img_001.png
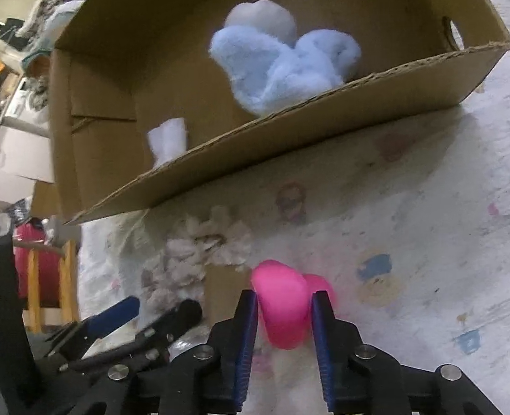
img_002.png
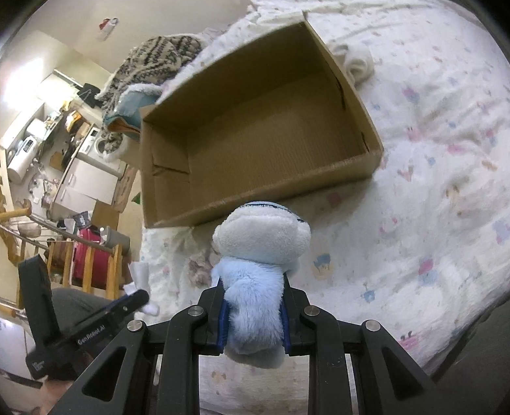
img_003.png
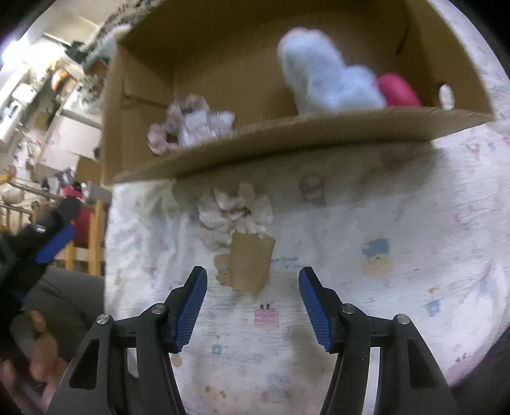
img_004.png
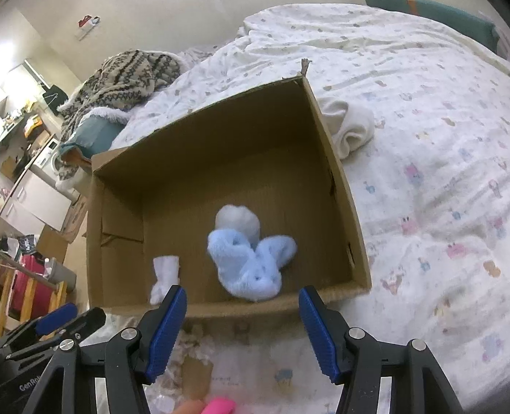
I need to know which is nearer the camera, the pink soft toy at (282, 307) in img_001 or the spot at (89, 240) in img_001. the pink soft toy at (282, 307) in img_001
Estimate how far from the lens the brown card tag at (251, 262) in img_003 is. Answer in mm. roughly 150 mm
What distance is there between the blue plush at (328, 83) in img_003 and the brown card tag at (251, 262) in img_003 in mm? roughly 134 mm
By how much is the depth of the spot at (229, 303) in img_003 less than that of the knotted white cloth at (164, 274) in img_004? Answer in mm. 101 mm
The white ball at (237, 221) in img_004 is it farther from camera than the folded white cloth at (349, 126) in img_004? no
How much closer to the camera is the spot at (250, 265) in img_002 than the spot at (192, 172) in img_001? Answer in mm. 56 mm
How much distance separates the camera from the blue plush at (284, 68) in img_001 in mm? roughly 116 mm
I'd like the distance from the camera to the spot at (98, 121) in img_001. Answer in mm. roughly 234 mm
